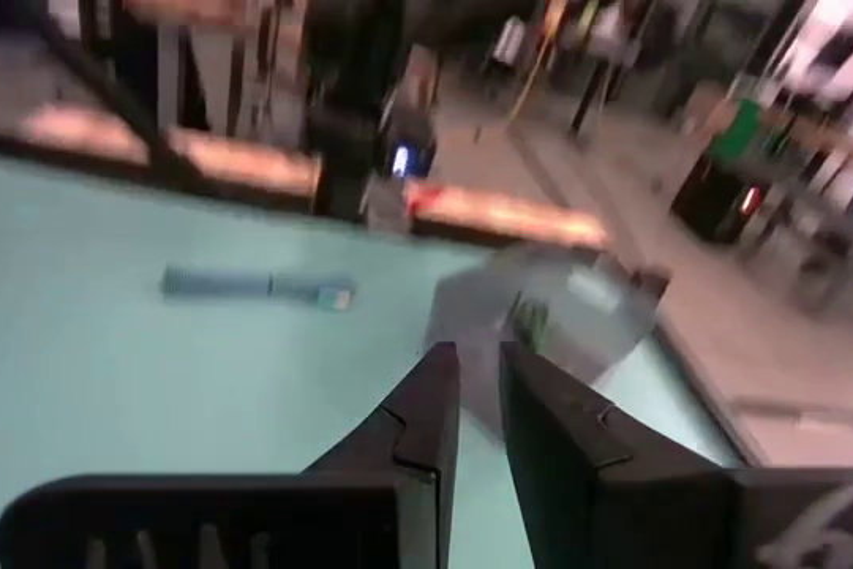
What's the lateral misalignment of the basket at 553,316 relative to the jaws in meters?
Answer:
0.101 to the right
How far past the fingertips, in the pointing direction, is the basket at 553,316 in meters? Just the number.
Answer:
0.367
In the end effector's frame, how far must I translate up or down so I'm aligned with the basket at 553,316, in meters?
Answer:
0.158 down
